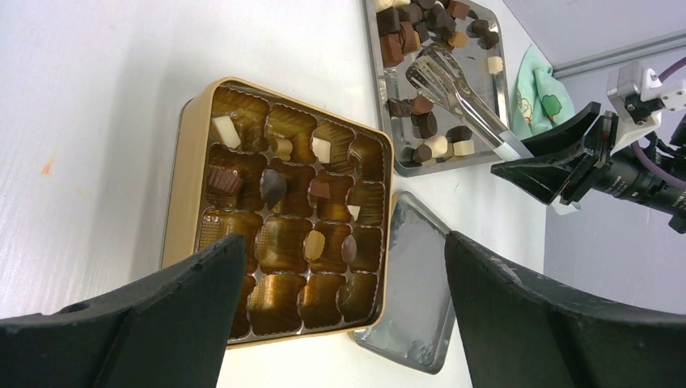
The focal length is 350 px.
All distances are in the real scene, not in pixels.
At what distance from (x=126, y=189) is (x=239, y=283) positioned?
15.1cm

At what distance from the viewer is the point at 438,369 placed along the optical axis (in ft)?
1.504

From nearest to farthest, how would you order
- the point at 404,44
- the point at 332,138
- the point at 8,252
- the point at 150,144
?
the point at 8,252
the point at 150,144
the point at 332,138
the point at 404,44

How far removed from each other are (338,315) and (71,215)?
0.670 ft

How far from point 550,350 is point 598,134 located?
0.362 metres

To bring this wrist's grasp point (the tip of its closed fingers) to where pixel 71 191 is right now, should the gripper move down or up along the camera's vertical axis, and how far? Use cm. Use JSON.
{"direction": "up", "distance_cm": 2.1}

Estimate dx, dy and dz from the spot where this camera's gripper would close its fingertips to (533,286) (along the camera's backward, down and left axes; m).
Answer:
(0.063, 0.004, -0.048)

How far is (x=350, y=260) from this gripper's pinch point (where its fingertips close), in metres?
0.173

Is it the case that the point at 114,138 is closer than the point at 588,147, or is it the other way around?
the point at 114,138

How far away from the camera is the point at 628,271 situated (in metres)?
0.711

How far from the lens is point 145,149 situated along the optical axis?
0.246 metres

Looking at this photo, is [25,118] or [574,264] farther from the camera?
[574,264]

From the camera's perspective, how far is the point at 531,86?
712 millimetres

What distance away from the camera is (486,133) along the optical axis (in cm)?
41.0

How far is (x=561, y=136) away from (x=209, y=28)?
386 mm

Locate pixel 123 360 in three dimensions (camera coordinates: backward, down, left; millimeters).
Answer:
(-67, 32, 44)

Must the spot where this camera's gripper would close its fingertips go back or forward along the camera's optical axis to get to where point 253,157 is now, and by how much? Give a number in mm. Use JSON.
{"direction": "forward", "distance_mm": 116}

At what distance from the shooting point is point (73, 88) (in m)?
0.220

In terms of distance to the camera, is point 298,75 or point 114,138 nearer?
point 114,138

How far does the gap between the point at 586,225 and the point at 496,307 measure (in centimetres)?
84.5

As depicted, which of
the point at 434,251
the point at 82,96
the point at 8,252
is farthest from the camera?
the point at 434,251

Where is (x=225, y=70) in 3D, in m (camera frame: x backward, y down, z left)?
(-0.288, -0.103, 0.102)

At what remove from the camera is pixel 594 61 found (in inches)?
32.35

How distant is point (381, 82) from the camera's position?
1.325 ft

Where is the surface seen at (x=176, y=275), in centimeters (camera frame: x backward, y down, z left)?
(-9.6, 2.2, 4.7)

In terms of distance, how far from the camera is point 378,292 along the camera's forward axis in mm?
324

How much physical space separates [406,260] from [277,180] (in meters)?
0.223
